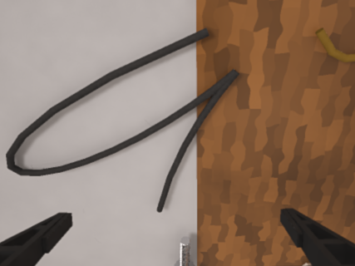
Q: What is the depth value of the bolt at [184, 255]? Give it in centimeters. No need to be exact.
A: Estimated at 24 cm.
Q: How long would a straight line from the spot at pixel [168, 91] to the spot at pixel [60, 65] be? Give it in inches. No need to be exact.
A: ~3 in
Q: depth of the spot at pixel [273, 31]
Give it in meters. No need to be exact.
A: Approximately 0.14 m.
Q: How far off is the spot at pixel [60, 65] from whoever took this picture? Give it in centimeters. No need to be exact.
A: About 17 cm.
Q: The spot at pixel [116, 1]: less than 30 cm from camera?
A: Yes
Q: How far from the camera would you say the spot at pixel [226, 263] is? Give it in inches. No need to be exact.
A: Approximately 11 in.
